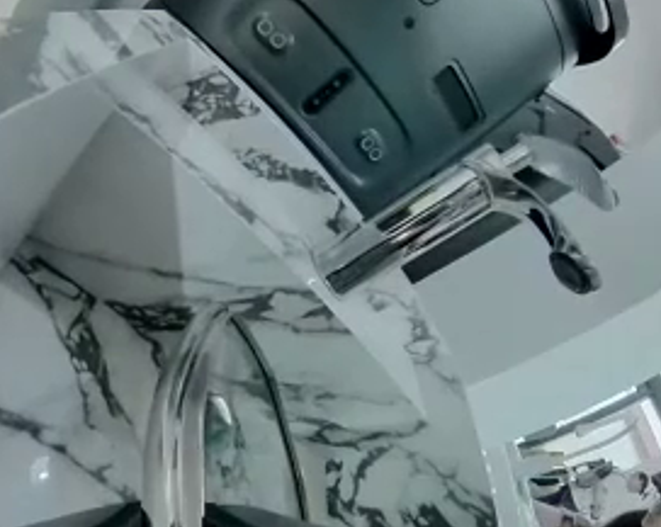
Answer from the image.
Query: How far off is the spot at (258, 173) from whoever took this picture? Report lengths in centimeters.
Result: 29.3 centimeters
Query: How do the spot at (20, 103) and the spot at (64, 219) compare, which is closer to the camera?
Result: the spot at (20, 103)
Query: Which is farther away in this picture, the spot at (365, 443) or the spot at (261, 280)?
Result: the spot at (365, 443)
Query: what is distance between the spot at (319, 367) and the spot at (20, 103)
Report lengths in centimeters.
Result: 29.0 centimeters
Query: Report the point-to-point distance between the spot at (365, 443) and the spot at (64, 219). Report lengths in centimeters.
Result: 37.3 centimeters
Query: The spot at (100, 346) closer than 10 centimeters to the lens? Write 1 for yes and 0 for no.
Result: 0
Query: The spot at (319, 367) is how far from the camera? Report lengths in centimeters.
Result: 31.2 centimeters
